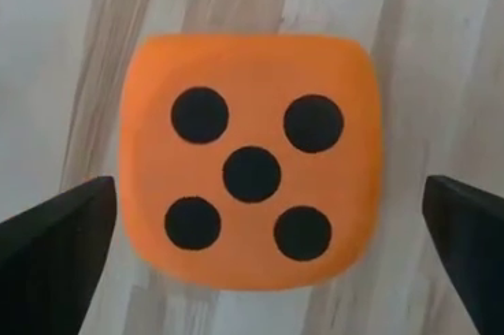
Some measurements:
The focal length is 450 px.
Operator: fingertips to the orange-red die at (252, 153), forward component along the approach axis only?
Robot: 1.9 cm
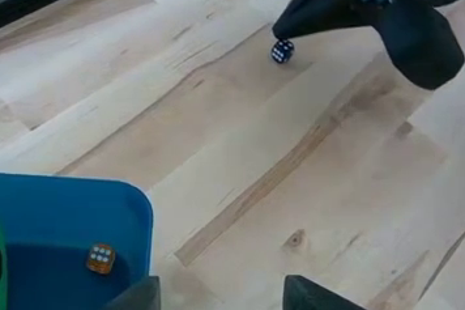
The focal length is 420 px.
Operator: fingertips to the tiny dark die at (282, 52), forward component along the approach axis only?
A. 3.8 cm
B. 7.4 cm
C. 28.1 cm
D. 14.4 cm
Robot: C
